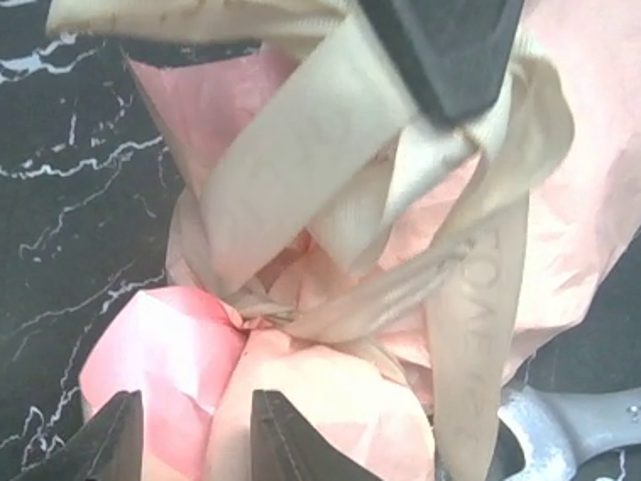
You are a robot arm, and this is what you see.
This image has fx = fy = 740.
Query: Estimate how far from the lens point (481, 447) is. I need it in centimeters.
Result: 19.3 cm
Query: Length of the straight line joining point (421, 398) and point (48, 312)? I need it in centimeters.
Result: 13.0 cm
Query: what is distance of point (168, 314) to the camera
I need it in centimeters.
Result: 17.2 cm
Query: Depth of point (457, 364) from the viewer? I need it in centimeters.
Result: 18.9 cm
Query: Depth comparison between point (48, 312) and point (421, 398): which is farther?
Result: point (48, 312)
Query: how far is it point (481, 447) to point (36, 310)
I need it in centimeters.
Result: 15.0 cm
